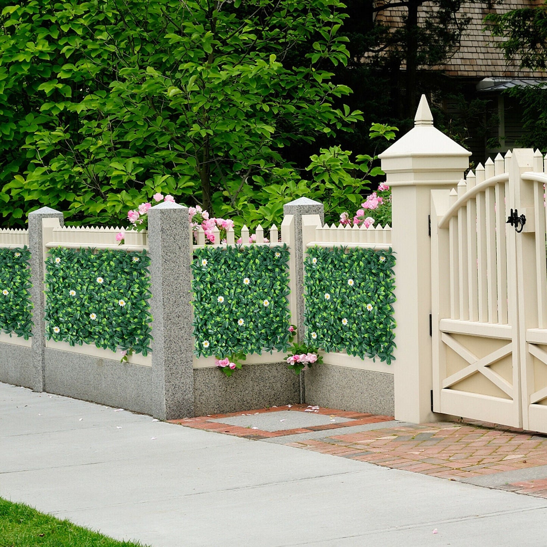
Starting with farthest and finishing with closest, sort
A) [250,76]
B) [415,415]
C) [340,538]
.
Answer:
1. [250,76]
2. [415,415]
3. [340,538]

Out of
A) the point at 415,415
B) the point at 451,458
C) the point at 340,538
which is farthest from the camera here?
the point at 415,415

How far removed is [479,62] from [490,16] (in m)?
7.05

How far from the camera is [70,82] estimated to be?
27203 millimetres

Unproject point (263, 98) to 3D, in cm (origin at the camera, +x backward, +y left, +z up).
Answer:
(-2458, 12, 218)

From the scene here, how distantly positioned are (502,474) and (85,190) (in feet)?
42.8

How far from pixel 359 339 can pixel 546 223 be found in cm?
317

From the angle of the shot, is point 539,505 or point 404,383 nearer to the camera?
point 539,505

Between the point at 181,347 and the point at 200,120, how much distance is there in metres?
6.23

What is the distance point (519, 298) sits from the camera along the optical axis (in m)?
14.1

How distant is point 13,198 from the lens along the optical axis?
2575 centimetres

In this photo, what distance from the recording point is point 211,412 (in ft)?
58.3

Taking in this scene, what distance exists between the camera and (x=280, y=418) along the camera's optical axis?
17.3m

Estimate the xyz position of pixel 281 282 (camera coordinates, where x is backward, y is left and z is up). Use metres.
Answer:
(-18.36, -0.07, -0.08)

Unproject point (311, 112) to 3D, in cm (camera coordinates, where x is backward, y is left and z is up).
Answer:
(-2478, -48, 203)

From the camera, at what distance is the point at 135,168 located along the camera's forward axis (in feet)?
75.3

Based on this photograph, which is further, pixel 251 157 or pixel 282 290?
pixel 251 157

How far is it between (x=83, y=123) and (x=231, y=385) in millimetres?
8739

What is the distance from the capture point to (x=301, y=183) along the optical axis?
21828 millimetres

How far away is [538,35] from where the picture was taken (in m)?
41.8

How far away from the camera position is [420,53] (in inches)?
1570

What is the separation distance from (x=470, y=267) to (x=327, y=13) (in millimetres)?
10342

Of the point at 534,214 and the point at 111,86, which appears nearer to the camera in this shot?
the point at 534,214
